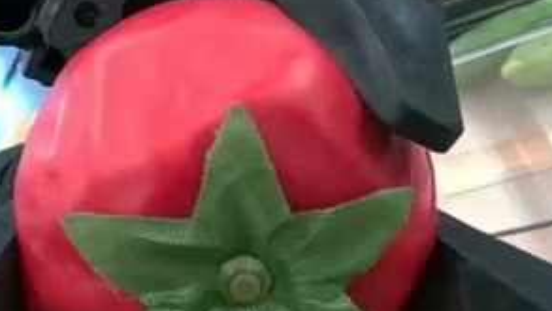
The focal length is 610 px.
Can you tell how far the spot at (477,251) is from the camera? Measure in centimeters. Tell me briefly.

Maybe 8.9 cm.

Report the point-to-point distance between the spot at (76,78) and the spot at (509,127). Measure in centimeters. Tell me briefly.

Estimated: 48.9 cm.

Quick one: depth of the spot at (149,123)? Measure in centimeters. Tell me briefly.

7.8 cm or so.

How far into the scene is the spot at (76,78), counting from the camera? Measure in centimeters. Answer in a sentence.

The camera is 8.3 cm from the spot at (76,78).

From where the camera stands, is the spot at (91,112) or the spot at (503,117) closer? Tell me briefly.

Looks like the spot at (91,112).

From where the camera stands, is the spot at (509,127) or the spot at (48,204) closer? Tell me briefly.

Looks like the spot at (48,204).

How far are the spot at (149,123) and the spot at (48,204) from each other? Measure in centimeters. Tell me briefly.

approx 1.9 cm

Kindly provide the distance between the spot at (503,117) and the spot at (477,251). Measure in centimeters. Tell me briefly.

roughly 47.2 cm

